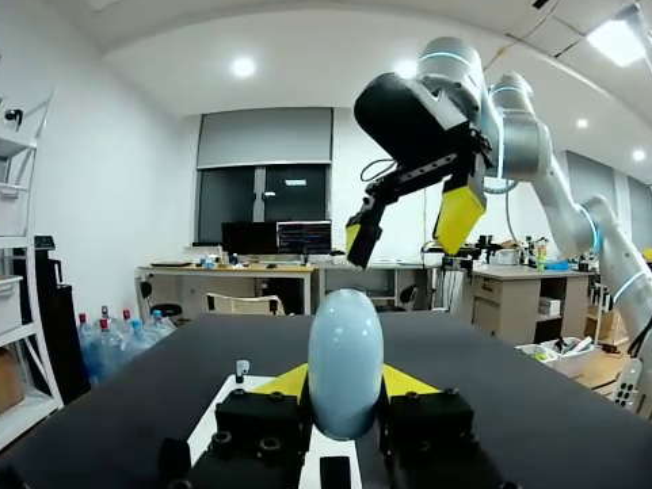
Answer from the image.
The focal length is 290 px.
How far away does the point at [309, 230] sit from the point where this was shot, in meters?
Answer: It's about 2.735m away.
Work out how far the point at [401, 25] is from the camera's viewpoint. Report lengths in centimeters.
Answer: Roughly 151.1cm from the viewpoint.
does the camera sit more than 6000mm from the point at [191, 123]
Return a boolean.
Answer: false
